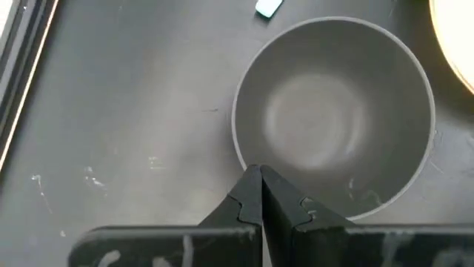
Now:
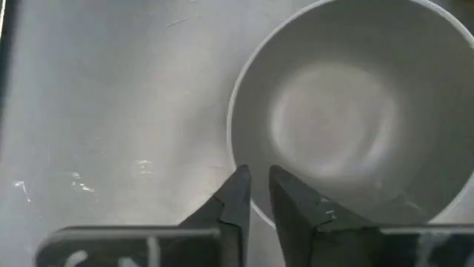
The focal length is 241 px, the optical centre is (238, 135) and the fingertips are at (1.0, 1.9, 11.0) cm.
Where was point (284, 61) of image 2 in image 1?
[275, 70]
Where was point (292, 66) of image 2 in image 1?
[282, 76]
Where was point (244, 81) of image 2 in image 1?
[243, 87]
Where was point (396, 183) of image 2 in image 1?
[364, 177]
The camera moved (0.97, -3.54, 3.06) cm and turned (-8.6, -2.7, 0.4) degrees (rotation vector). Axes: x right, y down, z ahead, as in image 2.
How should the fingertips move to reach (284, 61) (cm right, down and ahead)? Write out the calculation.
Match in image 1: (275, 70)
Lens distortion: small
With the camera's turn undone = (275, 70) rotated by (8.6, 2.7, -0.4) degrees = (288, 28)
Shift in y = 28 − 61 = -33 px
Pixels from centre = 28 − 135 = -107 px
Depth = (focal length × move down − pixels from centre × move ahead) ÷ shift = (241 × (-3.54) − (-107) × 3.06) ÷ (-33) = (-853.14 − (-327.42)) ÷ (-33) = -525.72 ÷ (-33) = 15.9 cm
Right of the camera = (x − centre x) × depth ÷ focal length = (284 − 238) × 15.9 ÷ 241 = 3.0 cm
Down from the camera = (y − centre y) × depth ÷ focal length = (61 − 135) × 15.9 ÷ 241 = -4.9 cm
Offset = (right, down, depth) − fingertips = (3.0, -4.9, 15.9) − (1.0, 1.9, 11.0) = (2.0, -6.8, 4.9) cm
Between the fingers? no
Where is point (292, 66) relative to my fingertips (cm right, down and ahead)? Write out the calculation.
Match in image 1: (282, 76)
Lens distortion: small
With the camera's turn undone = (282, 76) rotated by (8.6, 2.7, -0.4) degrees = (296, 35)
Shift in y = 35 − 66 = -31 px
Pixels from centre = 35 − 135 = -100 px
Depth = (focal length × move down − pixels from centre × move ahead) ÷ shift = (241 × (-3.54) − (-100) × 3.06) ÷ (-31) = (-853.14 − (-306)) ÷ (-31) = -547.14 ÷ (-31) = 17.6 cm
Right of the camera = (x − centre x) × depth ÷ focal length = (292 − 238) × 17.6 ÷ 241 = 3.9 cm
Down from the camera = (y − centre y) × depth ÷ focal length = (66 − 135) × 17.6 ÷ 241 = -5.0 cm
Offset = (right, down, depth) − fingertips = (3.9, -5.0, 17.6) − (1.0, 1.9, 11.0) = (2.9, -6.9, 6.6) cm
Between the fingers? no
